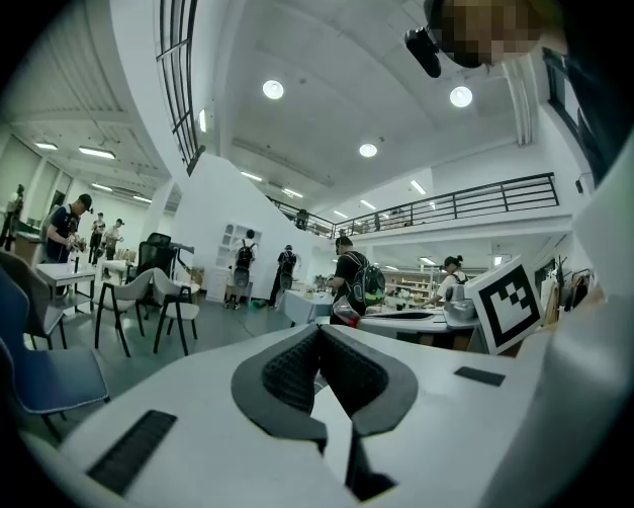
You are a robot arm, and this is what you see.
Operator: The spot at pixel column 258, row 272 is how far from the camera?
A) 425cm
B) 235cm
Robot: A
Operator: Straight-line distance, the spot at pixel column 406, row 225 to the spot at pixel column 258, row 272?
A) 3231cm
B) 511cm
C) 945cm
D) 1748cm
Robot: B
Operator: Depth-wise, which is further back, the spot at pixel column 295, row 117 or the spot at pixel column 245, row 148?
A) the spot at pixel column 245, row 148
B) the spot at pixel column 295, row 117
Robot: A
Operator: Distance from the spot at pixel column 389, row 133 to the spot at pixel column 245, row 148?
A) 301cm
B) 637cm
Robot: B
